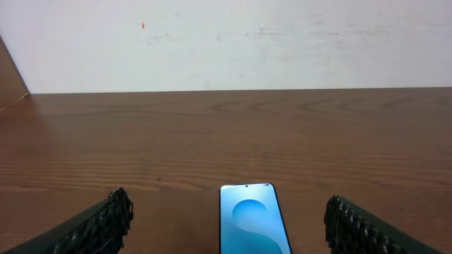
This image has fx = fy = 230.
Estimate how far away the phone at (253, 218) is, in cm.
26.7
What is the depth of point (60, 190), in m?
0.33
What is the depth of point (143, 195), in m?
0.32
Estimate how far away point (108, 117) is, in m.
0.51
